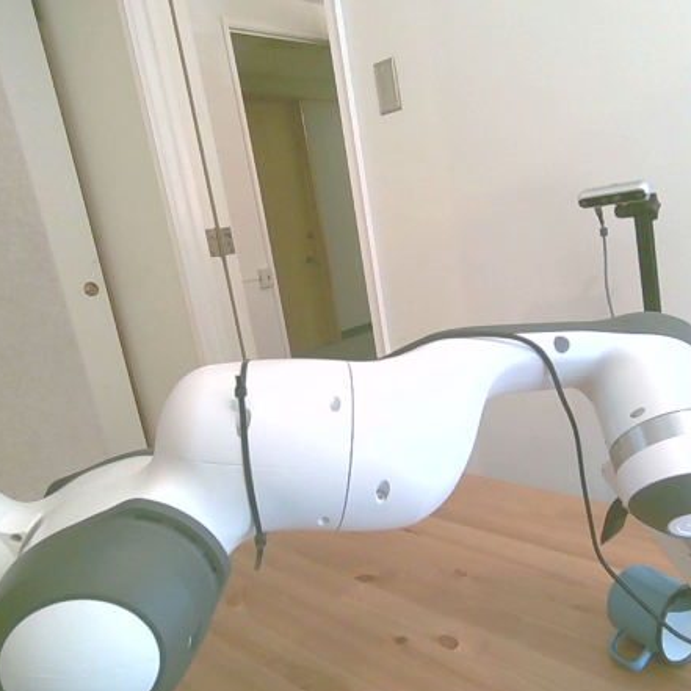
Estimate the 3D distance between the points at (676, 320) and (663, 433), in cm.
10.6
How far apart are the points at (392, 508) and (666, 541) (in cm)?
36.9
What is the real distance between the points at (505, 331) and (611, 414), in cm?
10.7
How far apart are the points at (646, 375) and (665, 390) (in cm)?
1.9
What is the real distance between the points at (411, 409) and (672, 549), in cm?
38.0
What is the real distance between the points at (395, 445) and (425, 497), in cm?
3.9
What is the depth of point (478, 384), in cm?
41.1
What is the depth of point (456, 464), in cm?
37.5
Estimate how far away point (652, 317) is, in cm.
49.3
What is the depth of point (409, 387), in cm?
37.6
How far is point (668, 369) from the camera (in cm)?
46.6
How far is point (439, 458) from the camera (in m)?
0.365
